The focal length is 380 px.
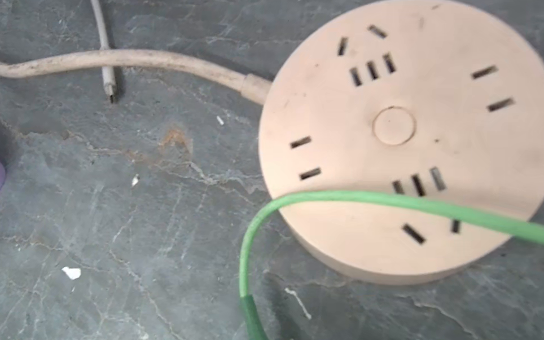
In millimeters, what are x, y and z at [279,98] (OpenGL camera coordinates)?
(2, 26, -155)

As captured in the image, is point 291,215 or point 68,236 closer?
point 291,215

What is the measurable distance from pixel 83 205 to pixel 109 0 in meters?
0.123

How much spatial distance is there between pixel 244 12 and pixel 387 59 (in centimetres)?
9.2

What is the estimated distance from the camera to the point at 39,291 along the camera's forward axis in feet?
0.596

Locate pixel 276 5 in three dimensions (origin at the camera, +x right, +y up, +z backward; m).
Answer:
(0.001, 0.078, -0.208)

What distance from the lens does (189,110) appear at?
0.198 meters

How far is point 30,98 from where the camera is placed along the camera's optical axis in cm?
22.6

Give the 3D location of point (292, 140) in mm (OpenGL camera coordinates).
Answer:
(7, 10, -148)

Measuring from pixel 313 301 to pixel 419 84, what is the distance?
0.087 m

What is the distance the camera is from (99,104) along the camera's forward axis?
212 mm

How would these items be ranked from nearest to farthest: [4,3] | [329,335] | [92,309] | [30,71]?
[329,335]
[92,309]
[30,71]
[4,3]

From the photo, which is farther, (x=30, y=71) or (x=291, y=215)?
(x=30, y=71)

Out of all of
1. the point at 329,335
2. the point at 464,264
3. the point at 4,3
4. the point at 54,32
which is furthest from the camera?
the point at 4,3

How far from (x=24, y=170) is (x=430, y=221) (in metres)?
0.212

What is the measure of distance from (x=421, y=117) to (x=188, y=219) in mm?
107

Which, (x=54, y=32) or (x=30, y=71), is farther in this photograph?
(x=54, y=32)

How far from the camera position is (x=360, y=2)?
197 mm

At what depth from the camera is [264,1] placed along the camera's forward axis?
21.0 centimetres

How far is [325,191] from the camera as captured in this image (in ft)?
0.451

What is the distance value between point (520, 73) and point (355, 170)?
2.41 inches

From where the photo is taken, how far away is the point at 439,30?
150 mm

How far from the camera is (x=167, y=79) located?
0.207m
